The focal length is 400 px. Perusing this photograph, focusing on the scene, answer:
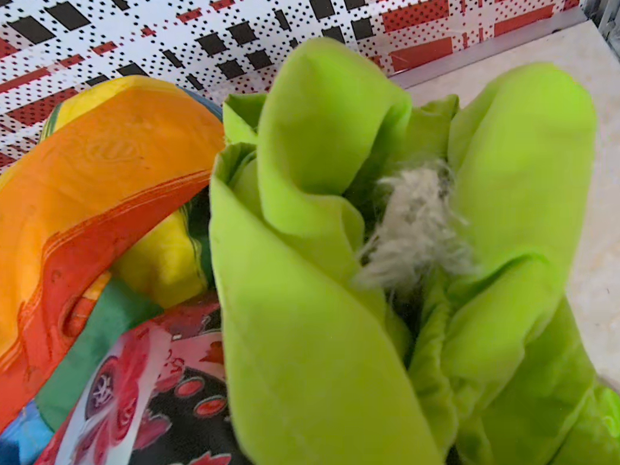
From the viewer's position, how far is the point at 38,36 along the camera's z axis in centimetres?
37.8

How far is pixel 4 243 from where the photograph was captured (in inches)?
8.89

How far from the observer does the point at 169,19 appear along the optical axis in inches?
14.75

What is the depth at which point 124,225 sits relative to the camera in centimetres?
22.5

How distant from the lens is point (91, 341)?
0.23m

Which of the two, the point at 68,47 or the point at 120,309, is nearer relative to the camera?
the point at 120,309

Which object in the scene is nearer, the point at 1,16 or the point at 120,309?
the point at 120,309

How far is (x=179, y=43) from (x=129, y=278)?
23.6cm

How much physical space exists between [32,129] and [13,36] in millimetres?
112

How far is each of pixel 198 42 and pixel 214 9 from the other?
40 mm

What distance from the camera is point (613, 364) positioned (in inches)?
9.96

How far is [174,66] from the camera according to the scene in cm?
42.1

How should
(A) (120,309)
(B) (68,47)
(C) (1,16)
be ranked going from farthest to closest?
(B) (68,47)
(C) (1,16)
(A) (120,309)

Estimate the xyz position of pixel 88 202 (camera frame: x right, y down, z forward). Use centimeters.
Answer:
(-10.1, -1.4, 22.3)

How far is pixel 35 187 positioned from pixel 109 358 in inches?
3.31

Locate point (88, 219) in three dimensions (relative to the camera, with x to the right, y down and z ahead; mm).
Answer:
(-99, -6, 219)

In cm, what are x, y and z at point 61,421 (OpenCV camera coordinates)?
(-10.9, 8.0, 22.1)

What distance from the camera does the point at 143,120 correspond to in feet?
0.79

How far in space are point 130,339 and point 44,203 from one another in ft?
0.24

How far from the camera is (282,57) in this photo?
1.389 feet

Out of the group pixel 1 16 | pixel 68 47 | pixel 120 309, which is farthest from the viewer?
pixel 68 47

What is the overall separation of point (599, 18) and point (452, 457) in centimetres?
46.5
